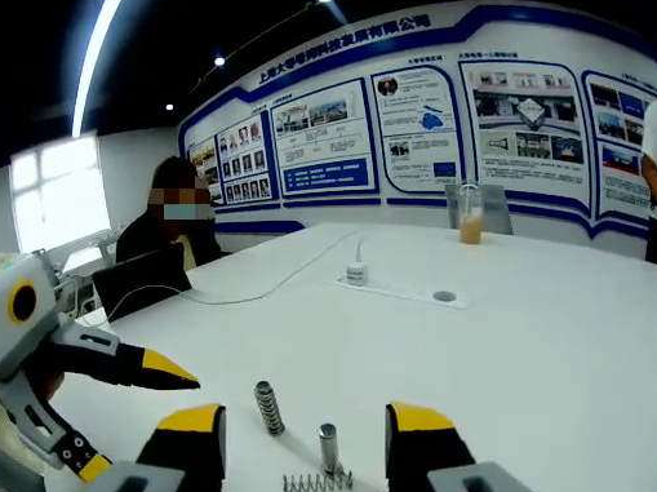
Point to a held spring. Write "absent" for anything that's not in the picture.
absent
